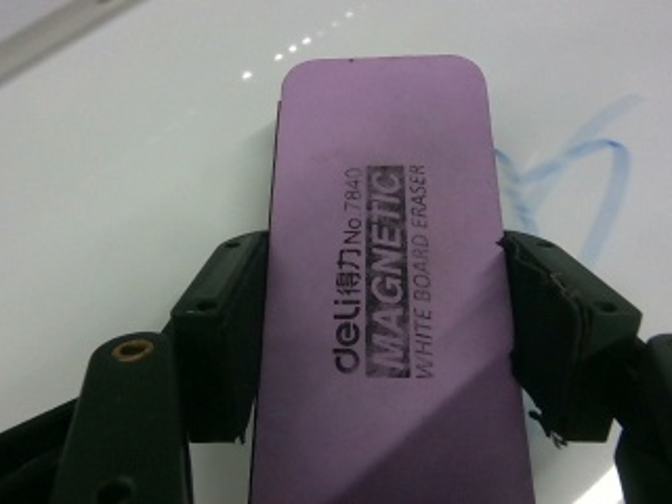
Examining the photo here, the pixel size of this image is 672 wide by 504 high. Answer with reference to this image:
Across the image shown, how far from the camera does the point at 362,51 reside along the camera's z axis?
0.496 feet

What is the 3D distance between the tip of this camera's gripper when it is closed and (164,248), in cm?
6.3

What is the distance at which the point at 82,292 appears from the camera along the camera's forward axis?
0.128 metres

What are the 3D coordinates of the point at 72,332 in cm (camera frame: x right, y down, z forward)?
(-7.2, 2.2, 12.4)

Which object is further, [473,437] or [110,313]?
[110,313]

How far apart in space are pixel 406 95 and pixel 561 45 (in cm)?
8.3

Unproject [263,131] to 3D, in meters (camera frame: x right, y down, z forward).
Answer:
(-0.023, -0.038, 0.143)

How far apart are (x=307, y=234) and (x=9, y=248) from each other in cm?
10.2

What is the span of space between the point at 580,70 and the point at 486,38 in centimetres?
3.1

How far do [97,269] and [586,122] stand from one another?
0.493 feet

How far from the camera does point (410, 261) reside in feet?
0.282

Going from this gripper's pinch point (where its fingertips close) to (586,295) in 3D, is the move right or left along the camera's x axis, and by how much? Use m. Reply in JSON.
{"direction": "right", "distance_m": 0.027}

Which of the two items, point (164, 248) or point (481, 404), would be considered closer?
point (481, 404)

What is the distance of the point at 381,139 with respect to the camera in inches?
3.75

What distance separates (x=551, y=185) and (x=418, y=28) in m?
0.070

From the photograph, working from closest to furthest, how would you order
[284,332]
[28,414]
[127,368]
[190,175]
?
1. [127,368]
2. [284,332]
3. [28,414]
4. [190,175]

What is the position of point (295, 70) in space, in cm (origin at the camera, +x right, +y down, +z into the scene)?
(-0.9, -4.1, 10.3)

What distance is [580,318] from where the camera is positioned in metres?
0.065

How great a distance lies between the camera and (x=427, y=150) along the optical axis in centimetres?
9.3

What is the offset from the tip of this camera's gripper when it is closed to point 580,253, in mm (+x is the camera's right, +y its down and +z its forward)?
(55, -7, 8)

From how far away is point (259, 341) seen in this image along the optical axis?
83 millimetres

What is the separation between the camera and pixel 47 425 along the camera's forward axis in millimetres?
61

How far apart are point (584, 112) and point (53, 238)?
164mm

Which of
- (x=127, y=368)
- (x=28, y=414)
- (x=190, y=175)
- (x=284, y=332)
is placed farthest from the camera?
(x=190, y=175)

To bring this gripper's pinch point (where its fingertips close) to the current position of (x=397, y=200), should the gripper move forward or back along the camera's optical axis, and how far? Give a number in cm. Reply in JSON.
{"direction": "back", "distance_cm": 2.3}

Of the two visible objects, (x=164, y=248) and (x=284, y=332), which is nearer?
(x=284, y=332)

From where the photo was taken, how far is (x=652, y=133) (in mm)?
133
